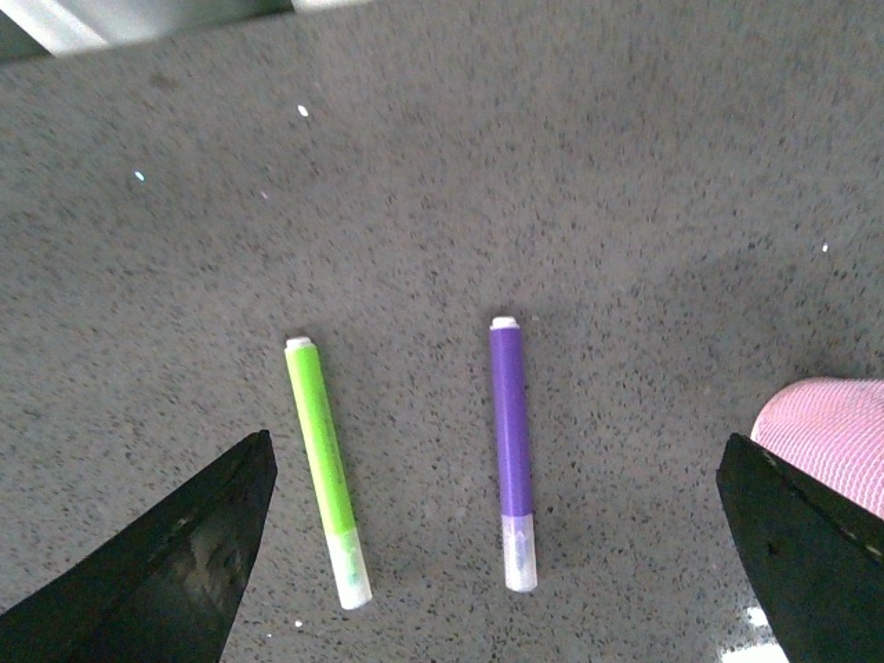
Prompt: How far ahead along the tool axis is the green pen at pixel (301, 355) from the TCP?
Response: Approx. 6.1 inches.

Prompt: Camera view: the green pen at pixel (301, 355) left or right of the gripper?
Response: Left.

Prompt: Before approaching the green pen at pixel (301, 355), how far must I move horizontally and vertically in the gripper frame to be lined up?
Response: Left: 3.1 inches, down: 2.9 inches.

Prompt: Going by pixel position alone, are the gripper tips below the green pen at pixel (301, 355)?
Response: Yes.

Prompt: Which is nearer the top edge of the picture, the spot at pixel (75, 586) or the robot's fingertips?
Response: The robot's fingertips.

